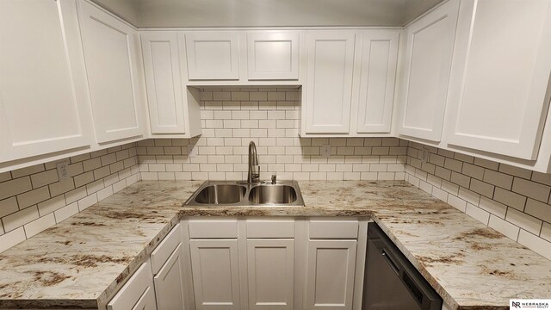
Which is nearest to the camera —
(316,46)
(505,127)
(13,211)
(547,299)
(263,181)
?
(547,299)

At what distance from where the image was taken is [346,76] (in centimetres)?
160

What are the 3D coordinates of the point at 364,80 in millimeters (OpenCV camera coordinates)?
(649, -543, 1610)

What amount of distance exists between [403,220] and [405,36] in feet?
4.09

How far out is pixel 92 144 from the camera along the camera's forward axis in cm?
116

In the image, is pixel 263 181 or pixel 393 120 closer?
pixel 393 120

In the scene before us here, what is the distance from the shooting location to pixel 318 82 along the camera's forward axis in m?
1.61

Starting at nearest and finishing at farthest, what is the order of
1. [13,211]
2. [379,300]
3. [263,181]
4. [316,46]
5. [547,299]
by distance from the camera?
[547,299]
[13,211]
[379,300]
[316,46]
[263,181]

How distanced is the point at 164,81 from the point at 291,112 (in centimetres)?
101

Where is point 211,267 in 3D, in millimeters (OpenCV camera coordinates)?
(-452, 792, 1557)

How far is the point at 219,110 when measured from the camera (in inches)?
75.5

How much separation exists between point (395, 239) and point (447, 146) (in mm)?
574

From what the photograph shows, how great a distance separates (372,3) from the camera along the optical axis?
151cm

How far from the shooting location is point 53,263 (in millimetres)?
900

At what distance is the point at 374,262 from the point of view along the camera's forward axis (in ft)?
4.45

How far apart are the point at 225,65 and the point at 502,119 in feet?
4.98

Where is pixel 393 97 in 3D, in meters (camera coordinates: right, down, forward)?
(0.88, -0.42, 1.64)

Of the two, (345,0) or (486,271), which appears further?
(345,0)

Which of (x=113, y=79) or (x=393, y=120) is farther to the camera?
(x=393, y=120)

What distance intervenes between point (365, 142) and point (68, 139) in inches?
77.7

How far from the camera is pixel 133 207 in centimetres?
143

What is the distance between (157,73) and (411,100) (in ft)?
5.86

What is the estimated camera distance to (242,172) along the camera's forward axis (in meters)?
2.01
